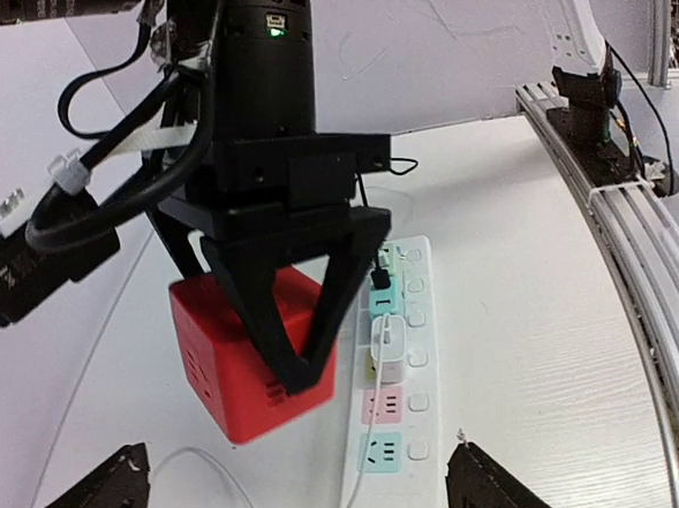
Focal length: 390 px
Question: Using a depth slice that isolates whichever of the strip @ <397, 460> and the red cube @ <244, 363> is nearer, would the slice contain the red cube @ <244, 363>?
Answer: Yes.

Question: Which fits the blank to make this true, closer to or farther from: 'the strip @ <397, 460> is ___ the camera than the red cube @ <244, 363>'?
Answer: Farther from.

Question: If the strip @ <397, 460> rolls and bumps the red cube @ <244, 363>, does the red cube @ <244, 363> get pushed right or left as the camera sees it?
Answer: Left.

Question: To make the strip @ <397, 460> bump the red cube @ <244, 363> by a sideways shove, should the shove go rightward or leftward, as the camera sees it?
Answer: Leftward.

